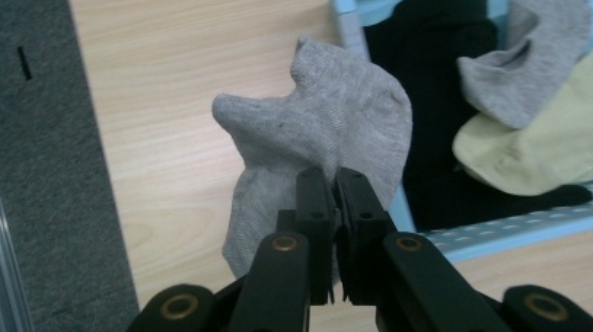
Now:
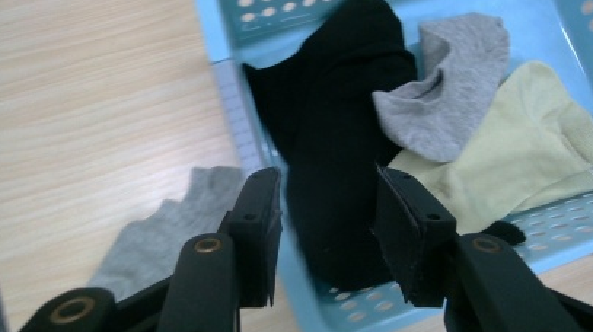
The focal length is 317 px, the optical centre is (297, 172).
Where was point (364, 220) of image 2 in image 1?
[436, 175]
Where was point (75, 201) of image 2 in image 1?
[179, 135]
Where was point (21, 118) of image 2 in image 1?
[136, 57]
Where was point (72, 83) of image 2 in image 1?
[181, 29]
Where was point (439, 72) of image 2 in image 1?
[526, 42]
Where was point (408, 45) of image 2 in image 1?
[492, 17]
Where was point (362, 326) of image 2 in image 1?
[450, 251]
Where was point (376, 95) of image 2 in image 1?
[462, 60]
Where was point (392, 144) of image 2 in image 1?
[469, 108]
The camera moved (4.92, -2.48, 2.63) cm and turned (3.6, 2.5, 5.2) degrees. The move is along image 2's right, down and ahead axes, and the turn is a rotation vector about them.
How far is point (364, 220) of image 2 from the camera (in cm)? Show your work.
Match in image 1: (436, 175)
Lens distortion: small
Without the rotation = (436, 175) rotated by (-3.6, -2.5, -5.2) degrees = (421, 183)
Shift in x = 421 − 364 = 57 px
Pixels from centre = 421 − 297 = 124 px
Depth = (focal length × move right − pixels from centre × move ahead) / shift = (317 × 4.92 − 124 × 2.63) / 57 = (1559.64 − 326.12) / 57 = 1233.52 / 57 = 21.6 cm
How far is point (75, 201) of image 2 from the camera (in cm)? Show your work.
Match in image 1: (179, 135)
Lens distortion: small
Without the rotation = (179, 135) rotated by (-3.6, -2.5, -5.2) degrees = (162, 166)
Shift in x = 162 − 75 = 87 px
Pixels from centre = 162 − 297 = -135 px
Depth = (focal length × move right − pixels from centre × move ahead) / shift = (317 × 4.92 − (-135) × 2.63) / 87 = (1559.64 − (-355.05)) / 87 = 1914.69 / 87 = 22.0 cm
